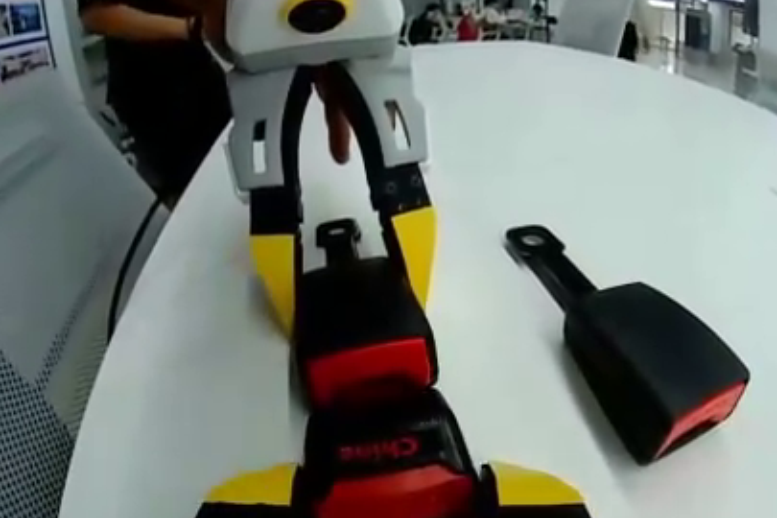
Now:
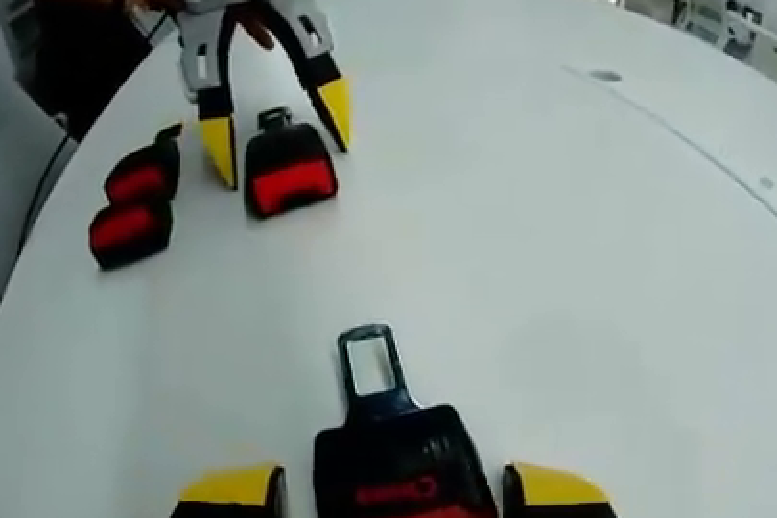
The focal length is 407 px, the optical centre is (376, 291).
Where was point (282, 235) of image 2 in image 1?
[679, 500]
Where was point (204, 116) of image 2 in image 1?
moved
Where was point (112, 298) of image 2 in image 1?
out of view
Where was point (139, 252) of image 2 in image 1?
out of view
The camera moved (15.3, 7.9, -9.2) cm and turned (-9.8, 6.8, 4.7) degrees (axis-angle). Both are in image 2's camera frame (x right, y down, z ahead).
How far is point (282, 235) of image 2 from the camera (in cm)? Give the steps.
Same point in image 1: (679, 500)
Lens distortion: too large to triangulate
Depth by eye ≈ 21.7 cm
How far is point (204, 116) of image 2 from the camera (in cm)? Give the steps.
Same point in image 1: it moved, so can't triangulate
Depth by eye ≈ 23.6 cm
